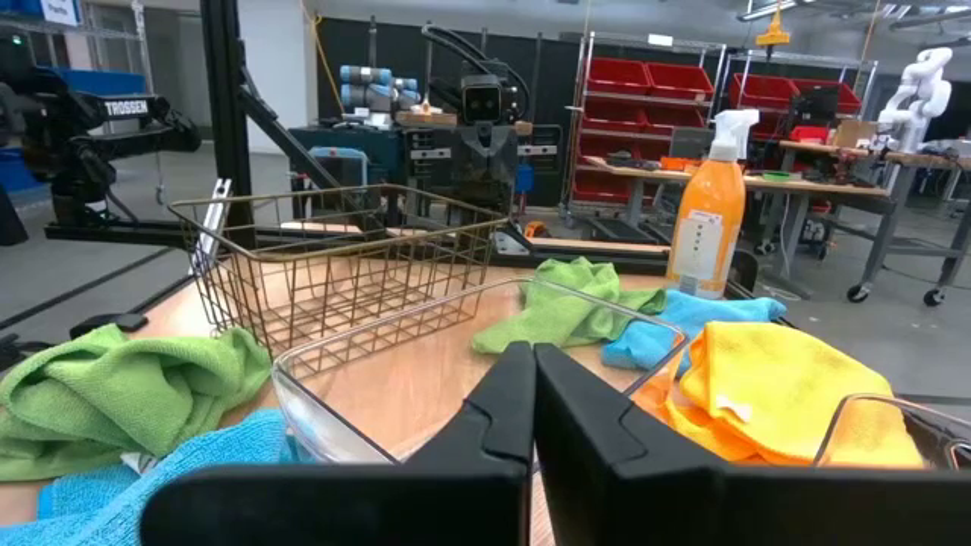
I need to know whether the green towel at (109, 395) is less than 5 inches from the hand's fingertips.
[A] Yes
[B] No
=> B
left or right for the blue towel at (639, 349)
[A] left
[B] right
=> B
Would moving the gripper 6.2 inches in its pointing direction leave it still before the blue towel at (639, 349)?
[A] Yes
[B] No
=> A
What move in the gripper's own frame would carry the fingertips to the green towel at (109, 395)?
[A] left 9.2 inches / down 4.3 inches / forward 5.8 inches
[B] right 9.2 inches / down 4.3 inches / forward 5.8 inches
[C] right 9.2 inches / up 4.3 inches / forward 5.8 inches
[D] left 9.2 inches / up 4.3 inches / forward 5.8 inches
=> A
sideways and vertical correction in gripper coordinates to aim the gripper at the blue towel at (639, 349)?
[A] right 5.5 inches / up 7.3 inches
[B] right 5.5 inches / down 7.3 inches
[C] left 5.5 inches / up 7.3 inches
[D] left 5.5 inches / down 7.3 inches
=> B
